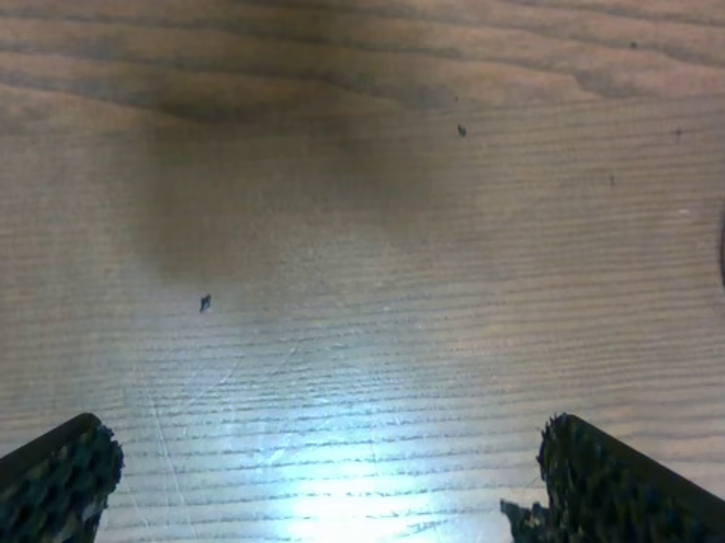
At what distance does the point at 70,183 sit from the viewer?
0.184 m

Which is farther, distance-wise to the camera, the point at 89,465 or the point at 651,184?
the point at 651,184

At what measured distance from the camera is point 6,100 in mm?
177

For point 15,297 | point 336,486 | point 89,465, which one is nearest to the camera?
point 89,465

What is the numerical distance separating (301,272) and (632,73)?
17.0 cm

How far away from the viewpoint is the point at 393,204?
20.8 cm

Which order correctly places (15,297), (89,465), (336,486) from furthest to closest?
(336,486)
(15,297)
(89,465)

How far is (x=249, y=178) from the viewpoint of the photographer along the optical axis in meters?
0.196

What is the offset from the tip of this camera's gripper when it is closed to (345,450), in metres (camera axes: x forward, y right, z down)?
(0.116, -0.001, 0.043)

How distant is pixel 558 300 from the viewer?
22.4cm

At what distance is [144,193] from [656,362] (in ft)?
0.784

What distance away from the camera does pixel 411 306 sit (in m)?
0.212

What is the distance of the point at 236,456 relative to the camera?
0.665 feet

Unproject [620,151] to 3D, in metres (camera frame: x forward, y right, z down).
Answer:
(0.225, 0.114, -0.053)

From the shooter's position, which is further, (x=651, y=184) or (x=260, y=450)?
(x=651, y=184)

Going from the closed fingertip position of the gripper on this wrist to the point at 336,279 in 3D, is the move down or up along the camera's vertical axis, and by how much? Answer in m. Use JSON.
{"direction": "up", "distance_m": 0.030}

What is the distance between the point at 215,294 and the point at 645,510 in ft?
0.529

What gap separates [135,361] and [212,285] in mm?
44

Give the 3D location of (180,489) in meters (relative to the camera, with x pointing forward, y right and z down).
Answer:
(0.199, -0.076, 0.091)

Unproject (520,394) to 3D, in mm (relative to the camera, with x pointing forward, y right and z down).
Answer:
(224, 70, 55)

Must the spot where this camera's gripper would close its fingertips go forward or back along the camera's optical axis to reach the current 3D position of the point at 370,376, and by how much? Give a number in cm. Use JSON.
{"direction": "forward", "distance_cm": 11.6}

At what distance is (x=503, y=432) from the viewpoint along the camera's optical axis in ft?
0.735

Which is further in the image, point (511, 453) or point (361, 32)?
point (511, 453)

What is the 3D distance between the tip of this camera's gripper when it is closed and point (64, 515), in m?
0.048

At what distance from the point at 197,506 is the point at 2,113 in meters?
0.175

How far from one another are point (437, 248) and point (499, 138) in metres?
0.054

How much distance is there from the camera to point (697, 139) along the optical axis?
0.759 feet
